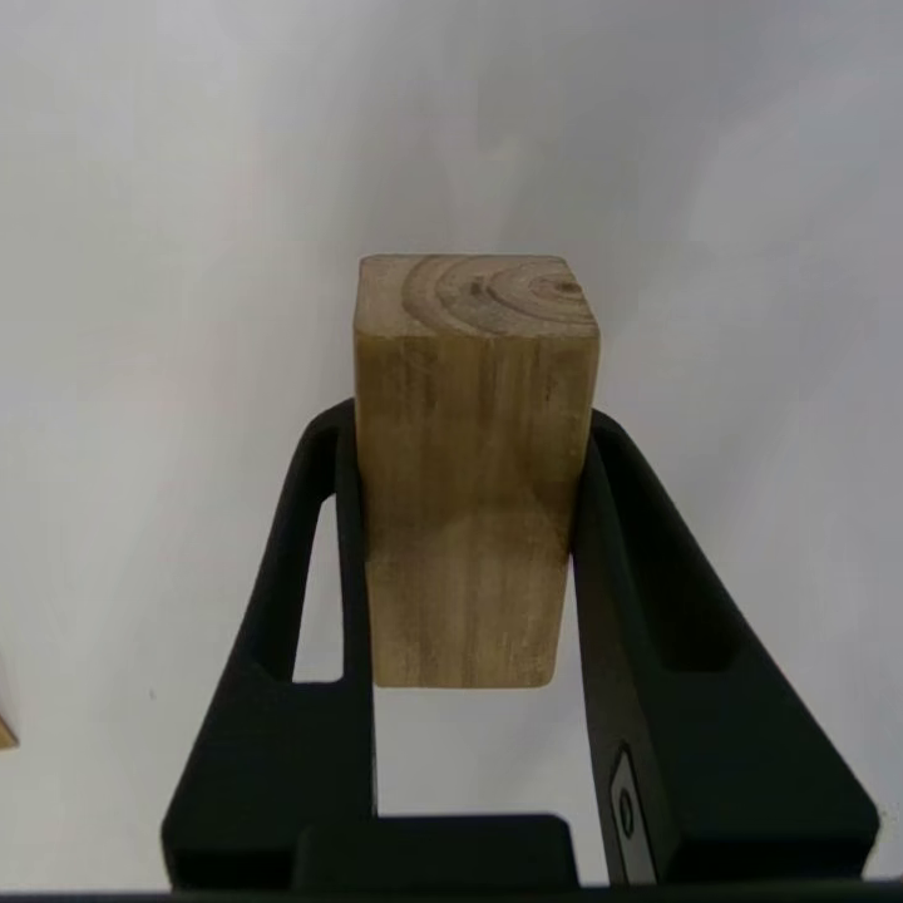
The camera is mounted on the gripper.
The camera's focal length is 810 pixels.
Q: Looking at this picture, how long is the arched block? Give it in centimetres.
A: 6.2
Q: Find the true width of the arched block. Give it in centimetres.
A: 2.7
